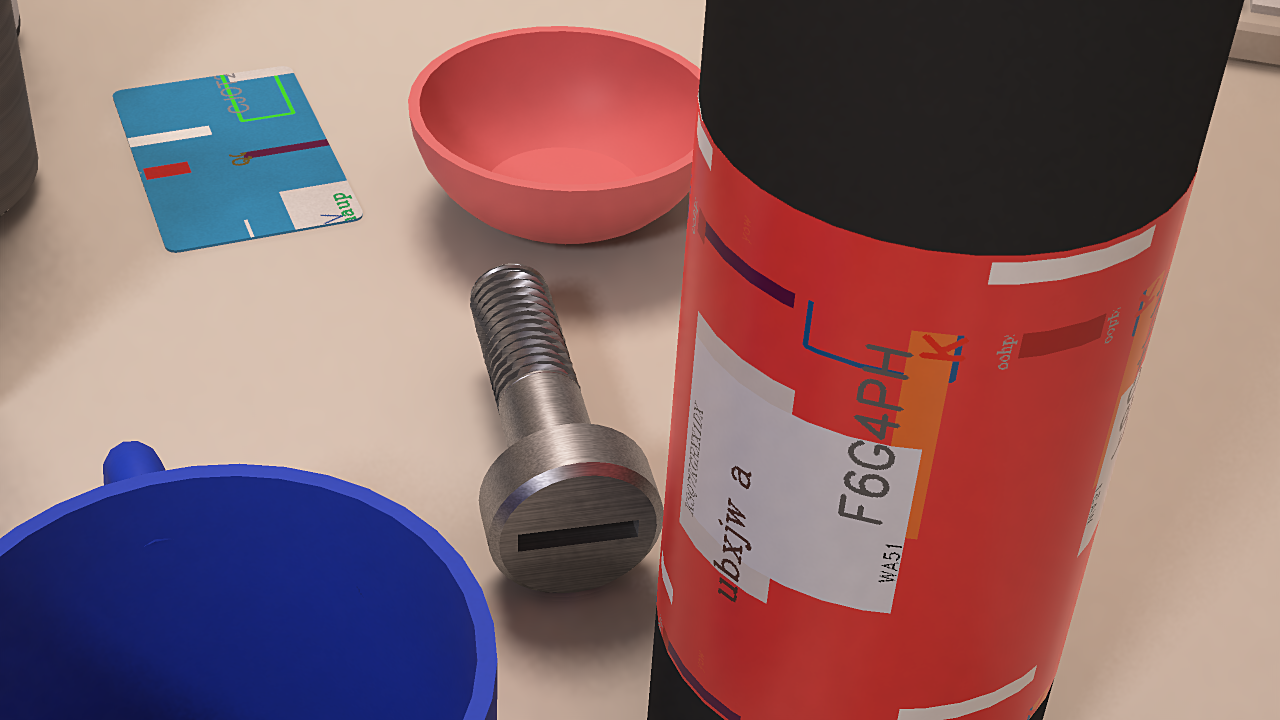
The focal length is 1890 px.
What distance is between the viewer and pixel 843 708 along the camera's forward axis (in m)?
0.32

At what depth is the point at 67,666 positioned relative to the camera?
32.0 cm

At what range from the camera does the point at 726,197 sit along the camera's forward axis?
10.95 inches

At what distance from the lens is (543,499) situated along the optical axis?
0.39m

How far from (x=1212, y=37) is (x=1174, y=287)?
27.2cm

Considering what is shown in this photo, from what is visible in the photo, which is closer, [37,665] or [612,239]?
[37,665]

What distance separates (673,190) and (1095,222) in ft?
0.79

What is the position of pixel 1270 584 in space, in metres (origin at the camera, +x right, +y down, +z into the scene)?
(0.142, 0.051, 0.426)

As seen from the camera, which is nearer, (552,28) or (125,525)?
(125,525)

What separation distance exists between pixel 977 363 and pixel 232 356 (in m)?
0.25

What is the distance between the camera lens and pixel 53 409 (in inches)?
17.77

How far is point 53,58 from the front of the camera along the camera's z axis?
577mm

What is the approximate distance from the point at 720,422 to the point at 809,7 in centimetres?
7.8

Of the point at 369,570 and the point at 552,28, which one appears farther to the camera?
the point at 552,28

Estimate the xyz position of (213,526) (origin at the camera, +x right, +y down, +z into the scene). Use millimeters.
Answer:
(-72, 28, 319)

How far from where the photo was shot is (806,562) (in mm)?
302

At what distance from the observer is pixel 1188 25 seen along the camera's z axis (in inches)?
9.68

